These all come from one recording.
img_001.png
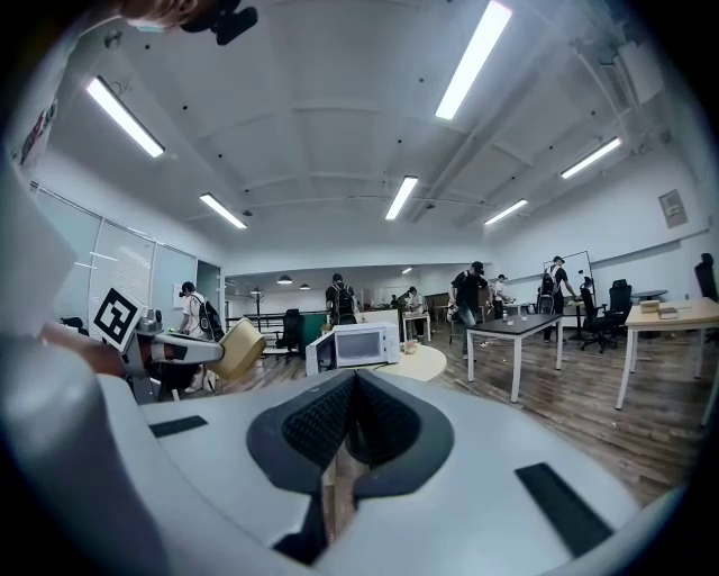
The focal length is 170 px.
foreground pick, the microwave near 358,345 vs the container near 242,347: The container.
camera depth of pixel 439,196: 3.48 m.
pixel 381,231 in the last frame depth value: 4.65 m.
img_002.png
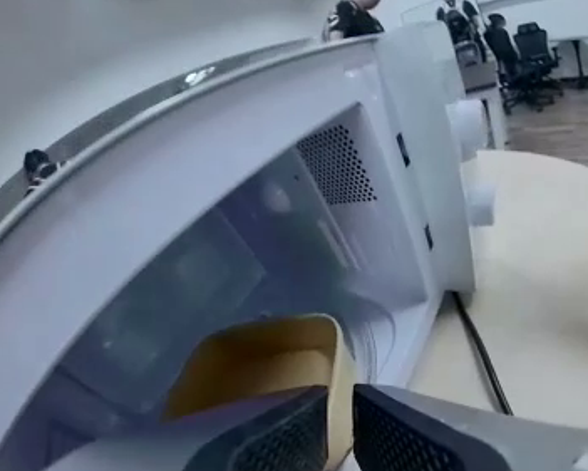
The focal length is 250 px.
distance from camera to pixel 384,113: 0.15 m.
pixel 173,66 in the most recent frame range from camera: 2.98 m.
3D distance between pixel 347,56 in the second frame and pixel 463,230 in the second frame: 0.16 m.
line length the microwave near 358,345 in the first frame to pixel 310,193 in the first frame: 3.81 m.
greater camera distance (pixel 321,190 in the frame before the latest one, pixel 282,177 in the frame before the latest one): Pixel 321,190 in the frame before the latest one.
